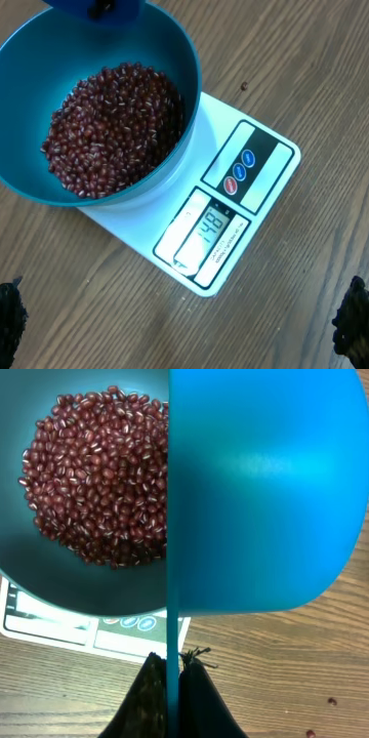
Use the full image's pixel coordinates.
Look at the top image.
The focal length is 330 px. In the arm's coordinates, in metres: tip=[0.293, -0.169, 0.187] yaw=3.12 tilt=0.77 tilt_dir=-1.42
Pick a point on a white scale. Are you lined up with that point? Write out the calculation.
White scale: at (252, 169)
Spot straight below the gripper: (222, 294)
Error right in the image ≈ 0.028 m
Error up in the image ≈ 0.103 m
Image right, in the arm's axes = (cos(yaw), sin(yaw)) = (cos(3.12), sin(3.12)) = (-1.000, 0.022)
Image up, in the arm's axes = (-sin(yaw), cos(yaw)) = (-0.022, -1.000)
Move = error right * image right + error up * image up = 0.028 * (-1.000, 0.022) + 0.103 * (-0.022, -1.000) = (-0.030, -0.102) m
Goal = tip + move = (0.293, -0.169) + (-0.030, -0.102) = (0.263, -0.271) m
Length of the move = sqrt((-0.030)^2 + (-0.102)^2) = 0.106 m
Lined up (within 0.02 m)? 0.106 >= 0.02, so no
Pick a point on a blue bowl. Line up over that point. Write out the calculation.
Blue bowl: at (11, 154)
Spot straight below the gripper: (222, 294)
Error right in the image ≈ -0.154 m
Error up in the image ≈ 0.102 m
Image right, in the arm's axes = (cos(yaw), sin(yaw)) = (cos(3.12), sin(3.12)) = (-1.000, 0.022)
Image up, in the arm's axes = (-sin(yaw), cos(yaw)) = (-0.022, -1.000)
Move = error right * image right + error up * image up = -0.154 * (-1.000, 0.022) + 0.102 * (-0.022, -1.000) = (0.152, -0.105) m
Goal = tip + move = (0.293, -0.169) + (0.152, -0.105) = (0.445, -0.274) m
Length of the move = sqrt(0.152^2 + (-0.105)^2) = 0.185 m
Lined up before the move (within 0.02 m)? 0.185 >= 0.02, so no
